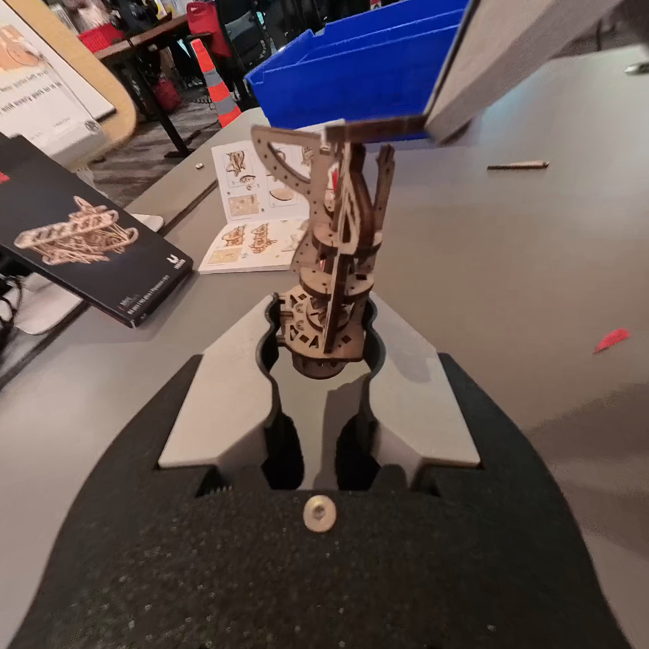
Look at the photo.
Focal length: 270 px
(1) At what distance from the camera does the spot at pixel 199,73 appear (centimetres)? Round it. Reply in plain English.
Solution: The camera is separated from the spot at pixel 199,73 by 389 cm.
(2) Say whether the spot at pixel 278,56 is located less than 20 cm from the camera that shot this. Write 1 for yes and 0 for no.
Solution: 0
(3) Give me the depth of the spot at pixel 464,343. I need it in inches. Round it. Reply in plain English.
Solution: The spot at pixel 464,343 is at a depth of 7 in.
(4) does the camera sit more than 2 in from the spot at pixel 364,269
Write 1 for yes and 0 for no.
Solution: 1
